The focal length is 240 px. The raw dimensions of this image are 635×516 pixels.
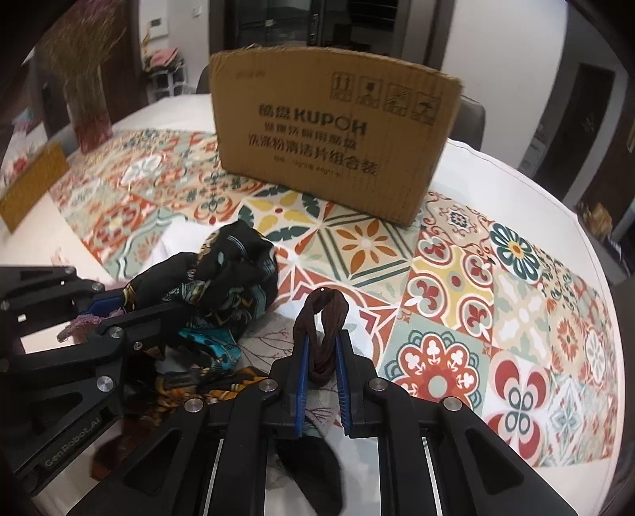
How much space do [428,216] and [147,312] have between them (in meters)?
0.268

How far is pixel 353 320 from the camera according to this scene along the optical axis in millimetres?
171

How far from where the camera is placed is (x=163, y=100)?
2.012ft

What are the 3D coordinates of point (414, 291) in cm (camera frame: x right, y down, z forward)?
(7.6, 1.4, 19.0)

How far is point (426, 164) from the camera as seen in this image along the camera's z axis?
167 mm

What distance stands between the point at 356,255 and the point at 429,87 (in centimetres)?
14.9

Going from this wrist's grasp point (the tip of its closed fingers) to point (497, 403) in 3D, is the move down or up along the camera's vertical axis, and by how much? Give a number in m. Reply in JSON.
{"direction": "down", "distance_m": 0.065}

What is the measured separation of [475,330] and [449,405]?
140mm

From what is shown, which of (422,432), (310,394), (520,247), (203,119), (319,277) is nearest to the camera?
(422,432)

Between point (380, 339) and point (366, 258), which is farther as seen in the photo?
point (366, 258)

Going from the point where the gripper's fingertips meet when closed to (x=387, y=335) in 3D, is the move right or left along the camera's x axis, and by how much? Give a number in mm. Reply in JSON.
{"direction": "right", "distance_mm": 46}

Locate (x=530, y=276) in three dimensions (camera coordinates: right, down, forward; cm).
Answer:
(25.1, 0.3, 21.4)

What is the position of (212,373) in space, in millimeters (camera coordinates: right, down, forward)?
(-56, 51, 109)

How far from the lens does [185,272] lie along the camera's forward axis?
121mm

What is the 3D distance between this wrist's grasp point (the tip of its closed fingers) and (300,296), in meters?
0.057

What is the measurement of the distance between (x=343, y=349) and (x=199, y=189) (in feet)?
0.828

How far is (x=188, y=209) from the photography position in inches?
9.05

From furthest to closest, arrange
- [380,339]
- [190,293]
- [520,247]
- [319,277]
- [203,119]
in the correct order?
[203,119]
[520,247]
[319,277]
[380,339]
[190,293]

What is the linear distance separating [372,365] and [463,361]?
0.111 meters

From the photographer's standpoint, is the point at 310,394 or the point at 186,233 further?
the point at 186,233

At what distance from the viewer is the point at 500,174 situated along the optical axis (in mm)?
377

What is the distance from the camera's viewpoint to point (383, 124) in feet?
0.514

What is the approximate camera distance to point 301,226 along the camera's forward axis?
22.3cm

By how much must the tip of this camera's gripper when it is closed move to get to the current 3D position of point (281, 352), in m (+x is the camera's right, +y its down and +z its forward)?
(-0.027, 0.015, 0.023)

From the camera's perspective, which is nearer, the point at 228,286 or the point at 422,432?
the point at 422,432

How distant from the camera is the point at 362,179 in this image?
0.206 meters

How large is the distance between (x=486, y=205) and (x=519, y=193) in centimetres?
16.5
